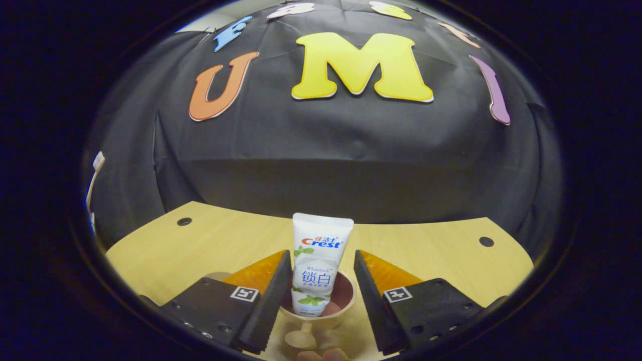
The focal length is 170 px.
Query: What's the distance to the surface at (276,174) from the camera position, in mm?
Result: roughly 400 millimeters
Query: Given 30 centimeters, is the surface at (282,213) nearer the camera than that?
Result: no
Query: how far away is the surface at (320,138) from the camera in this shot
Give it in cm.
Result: roughly 35.8 centimeters
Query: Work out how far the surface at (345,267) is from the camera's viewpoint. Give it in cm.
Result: roughly 25.9 centimeters
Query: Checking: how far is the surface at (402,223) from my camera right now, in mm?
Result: roughly 401 millimeters
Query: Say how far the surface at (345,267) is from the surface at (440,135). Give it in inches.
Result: roughly 15.8 inches
